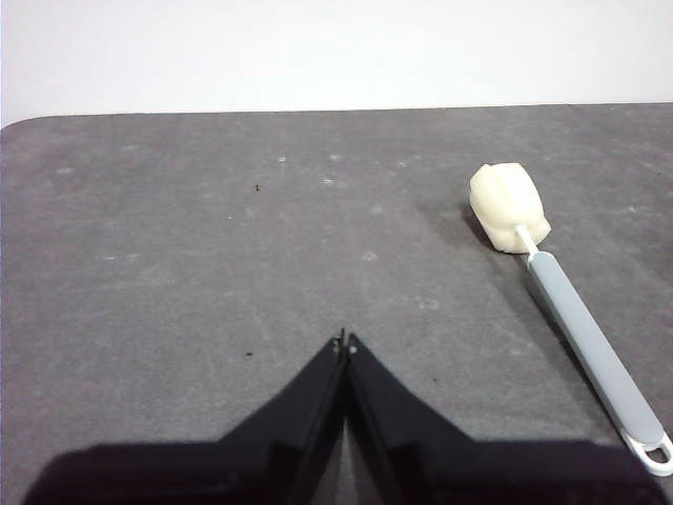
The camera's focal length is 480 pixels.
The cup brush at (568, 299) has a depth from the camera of 12.3 in.
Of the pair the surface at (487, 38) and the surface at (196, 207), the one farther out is the surface at (487, 38).
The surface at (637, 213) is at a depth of 18.5 in.
